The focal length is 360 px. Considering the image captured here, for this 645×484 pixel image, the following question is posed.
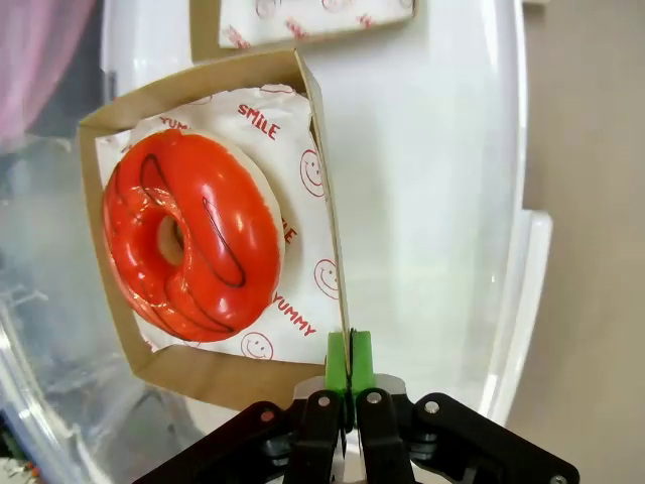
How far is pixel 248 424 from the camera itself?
92 mm

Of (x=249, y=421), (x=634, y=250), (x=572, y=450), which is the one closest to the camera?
(x=249, y=421)

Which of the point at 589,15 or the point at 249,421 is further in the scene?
the point at 589,15

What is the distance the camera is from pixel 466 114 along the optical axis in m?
0.166

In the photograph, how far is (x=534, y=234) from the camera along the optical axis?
14.9 centimetres

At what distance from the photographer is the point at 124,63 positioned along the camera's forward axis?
234mm

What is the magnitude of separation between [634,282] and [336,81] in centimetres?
20.6

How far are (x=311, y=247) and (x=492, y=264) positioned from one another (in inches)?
3.92

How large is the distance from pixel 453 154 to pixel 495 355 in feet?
0.359

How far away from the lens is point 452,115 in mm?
169

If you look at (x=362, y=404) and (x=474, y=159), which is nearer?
(x=362, y=404)

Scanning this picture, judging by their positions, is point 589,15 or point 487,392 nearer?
point 589,15

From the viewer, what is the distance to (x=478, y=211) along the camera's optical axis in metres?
0.179

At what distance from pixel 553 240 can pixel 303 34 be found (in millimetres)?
179

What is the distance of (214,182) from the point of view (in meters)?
0.124

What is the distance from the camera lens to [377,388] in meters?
0.108

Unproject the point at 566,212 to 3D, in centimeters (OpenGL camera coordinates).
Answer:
(12.5, 2.6, -16.3)

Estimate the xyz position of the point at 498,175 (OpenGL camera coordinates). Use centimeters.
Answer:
(8.6, 4.3, -16.8)

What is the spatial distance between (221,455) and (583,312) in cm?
19.9

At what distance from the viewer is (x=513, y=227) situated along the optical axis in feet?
0.512

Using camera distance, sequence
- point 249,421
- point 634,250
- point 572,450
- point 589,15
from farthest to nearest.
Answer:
point 572,450 > point 634,250 > point 589,15 > point 249,421

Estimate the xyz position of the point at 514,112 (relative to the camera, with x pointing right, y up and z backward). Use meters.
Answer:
(0.088, 0.071, -0.149)

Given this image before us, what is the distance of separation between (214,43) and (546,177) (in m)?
0.207
